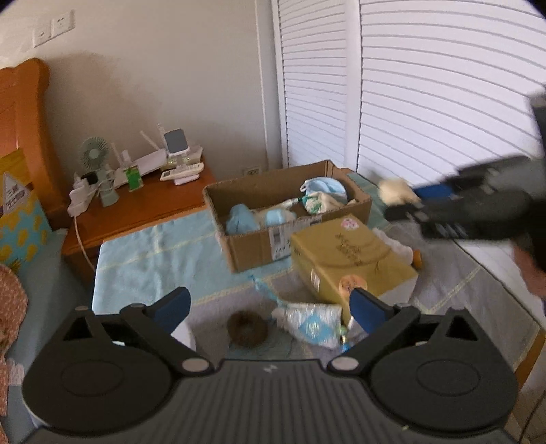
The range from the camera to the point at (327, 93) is 24.6 inches.
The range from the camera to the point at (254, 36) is 29.6 inches.
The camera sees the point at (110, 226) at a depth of 22.2 inches.
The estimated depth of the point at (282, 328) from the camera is 10.7 inches.
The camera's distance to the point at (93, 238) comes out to 20.9 inches.
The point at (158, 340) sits 2.8 inches from the camera.
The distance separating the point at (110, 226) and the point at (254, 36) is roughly 32.3 inches.
